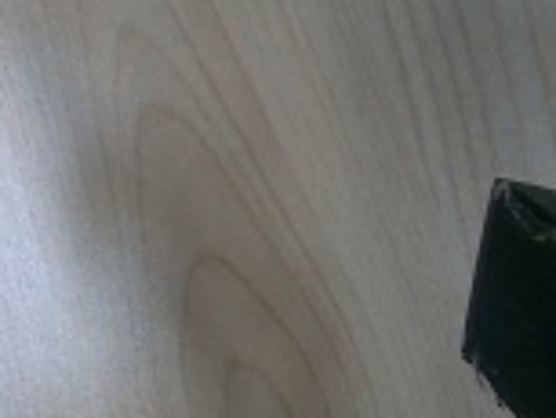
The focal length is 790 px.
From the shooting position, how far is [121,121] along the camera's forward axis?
0.478 feet

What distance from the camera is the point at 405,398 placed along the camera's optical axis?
0.516ft

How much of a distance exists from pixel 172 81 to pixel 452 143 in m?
0.052

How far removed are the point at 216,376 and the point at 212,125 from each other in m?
0.048

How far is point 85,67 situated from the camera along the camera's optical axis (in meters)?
0.144

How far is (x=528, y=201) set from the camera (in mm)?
99

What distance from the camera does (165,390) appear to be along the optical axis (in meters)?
0.152

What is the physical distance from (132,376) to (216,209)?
0.119ft

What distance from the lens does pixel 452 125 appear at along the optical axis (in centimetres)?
15.3

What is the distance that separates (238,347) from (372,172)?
0.041 m

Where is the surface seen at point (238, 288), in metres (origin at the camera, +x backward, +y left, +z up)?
(-0.151, 0.008, -0.015)

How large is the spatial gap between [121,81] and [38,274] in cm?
4.0

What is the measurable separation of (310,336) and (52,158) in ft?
0.195

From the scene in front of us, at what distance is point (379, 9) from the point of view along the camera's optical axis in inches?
5.88

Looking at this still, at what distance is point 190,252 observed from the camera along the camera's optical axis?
0.491 feet

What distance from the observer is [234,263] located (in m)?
0.151

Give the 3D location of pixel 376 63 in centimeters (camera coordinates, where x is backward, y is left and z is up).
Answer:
(-15.0, -1.7, 2.7)

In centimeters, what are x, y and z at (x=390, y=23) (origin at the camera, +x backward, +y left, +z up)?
(-15.0, -1.9, 3.4)
